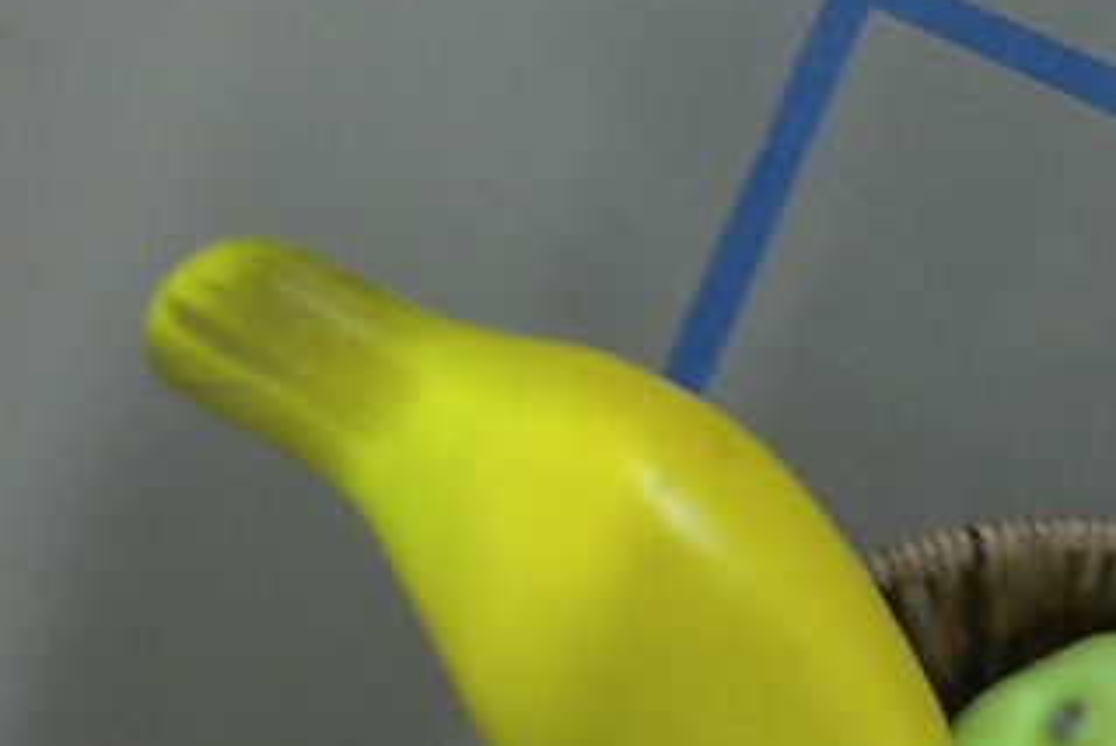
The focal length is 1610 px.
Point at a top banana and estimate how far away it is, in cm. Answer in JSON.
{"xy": [687, 677], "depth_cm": 13.2}
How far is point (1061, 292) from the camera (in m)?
0.344
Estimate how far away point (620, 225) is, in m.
0.343
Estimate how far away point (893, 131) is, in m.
0.348
